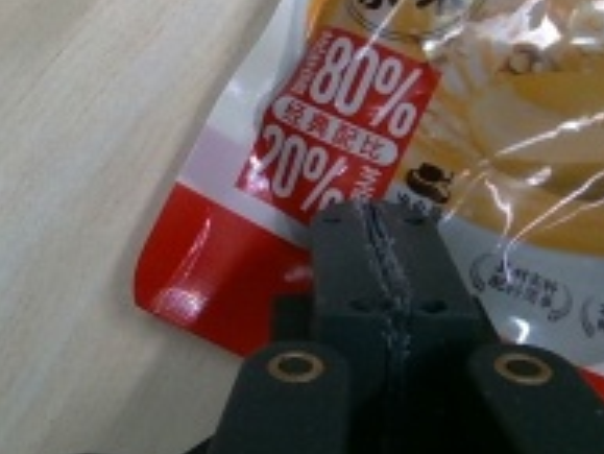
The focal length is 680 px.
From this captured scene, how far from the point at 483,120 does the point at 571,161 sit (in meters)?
0.016

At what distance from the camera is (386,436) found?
74mm

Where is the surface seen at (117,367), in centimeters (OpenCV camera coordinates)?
(-2.9, 2.2, 10.9)

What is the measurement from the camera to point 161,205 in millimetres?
115

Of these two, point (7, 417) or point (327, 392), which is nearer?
point (327, 392)

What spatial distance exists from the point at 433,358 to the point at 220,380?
0.162ft

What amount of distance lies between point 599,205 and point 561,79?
0.022 m

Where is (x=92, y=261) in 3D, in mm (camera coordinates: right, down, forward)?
(-34, 6, 112)

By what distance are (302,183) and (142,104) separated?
0.106 ft

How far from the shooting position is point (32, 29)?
11.9 centimetres

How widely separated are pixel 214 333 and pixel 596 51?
78 mm

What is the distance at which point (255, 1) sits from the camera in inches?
4.96

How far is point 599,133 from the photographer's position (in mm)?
111

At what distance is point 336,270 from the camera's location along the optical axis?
0.273ft

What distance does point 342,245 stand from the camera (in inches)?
3.55

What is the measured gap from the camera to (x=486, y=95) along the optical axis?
110mm

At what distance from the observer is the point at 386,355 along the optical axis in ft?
0.231

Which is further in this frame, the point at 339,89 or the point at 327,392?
the point at 339,89

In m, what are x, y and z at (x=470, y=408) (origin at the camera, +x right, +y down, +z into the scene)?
(0.016, 0.017, 0.064)

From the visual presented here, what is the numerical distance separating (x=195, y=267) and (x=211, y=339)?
12 millimetres
